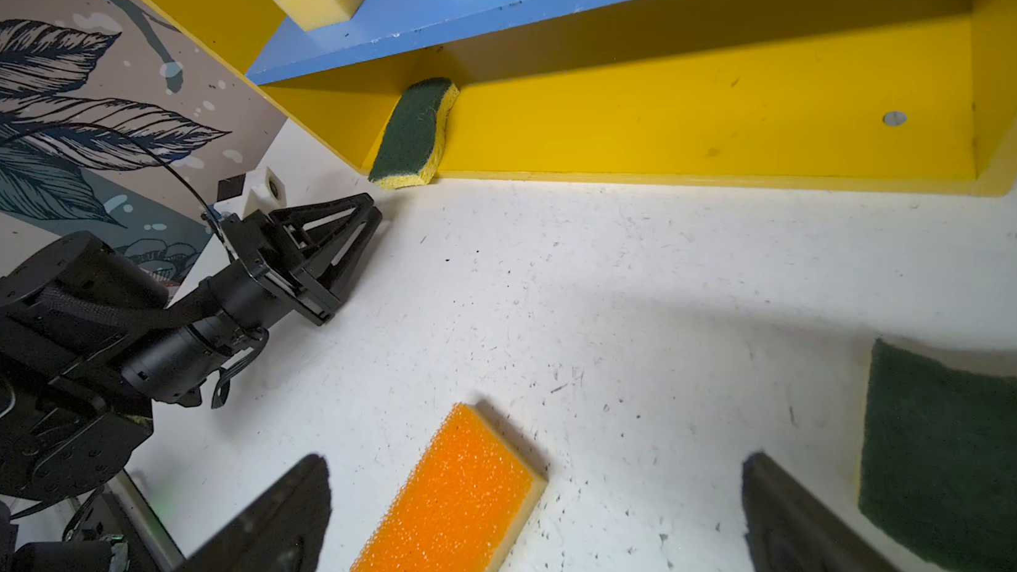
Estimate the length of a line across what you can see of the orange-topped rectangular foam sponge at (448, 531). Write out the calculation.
Real size ≈ 7.1 cm
Edges: (396, 498), (500, 564)
Size in pixels = √((500 − 396)² + (564 − 498)²) = 123 px
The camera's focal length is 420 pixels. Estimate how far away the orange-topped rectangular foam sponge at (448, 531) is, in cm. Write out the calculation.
Depth = focal length × real size / size in pixels = 420 × 7.1 / 123 = 24.2 cm
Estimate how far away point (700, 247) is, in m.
0.250
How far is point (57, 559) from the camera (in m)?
0.322
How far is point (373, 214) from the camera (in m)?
0.384
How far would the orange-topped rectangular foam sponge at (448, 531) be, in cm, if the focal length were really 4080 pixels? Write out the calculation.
Depth = focal length × real size / size in pixels = 4080 × 7.1 / 123 = 235.5 cm
